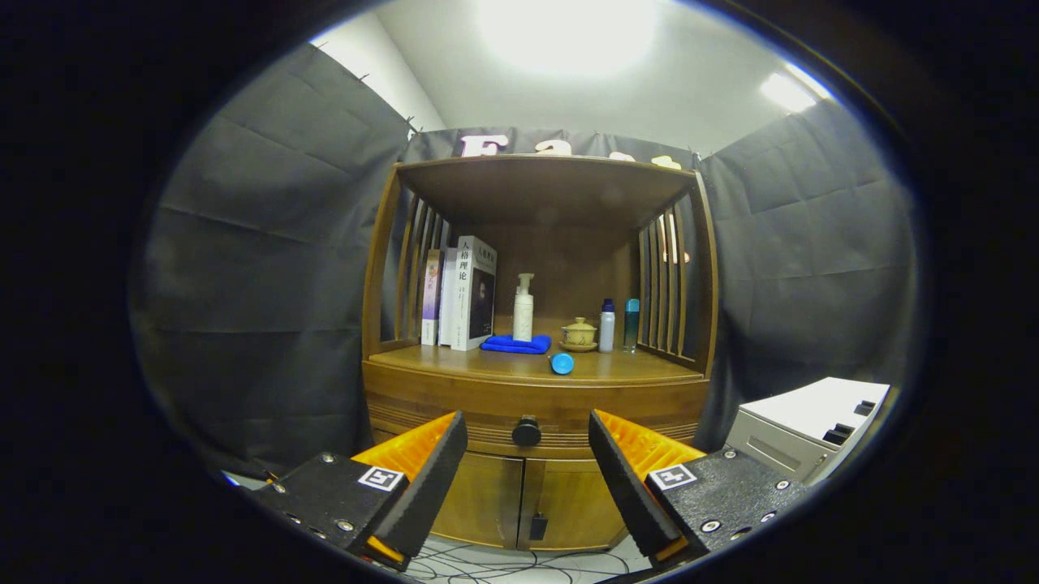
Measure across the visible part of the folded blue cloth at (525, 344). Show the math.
Real size ≈ 14.6 cm
Opposite edges: (481, 344), (550, 344)
Size in the image = 550 - 481 = 69 px
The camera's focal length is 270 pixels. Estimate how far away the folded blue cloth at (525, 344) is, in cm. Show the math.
Depth = focal length × real size / size in the image = 270 × 14.6 / 69 = 57.1 cm
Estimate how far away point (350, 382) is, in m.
0.83
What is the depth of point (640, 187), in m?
0.43
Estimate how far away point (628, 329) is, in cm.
59.9
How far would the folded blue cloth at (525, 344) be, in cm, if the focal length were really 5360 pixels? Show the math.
Depth = focal length × real size / size in the image = 5360 × 14.6 / 69 = 1134.1 cm
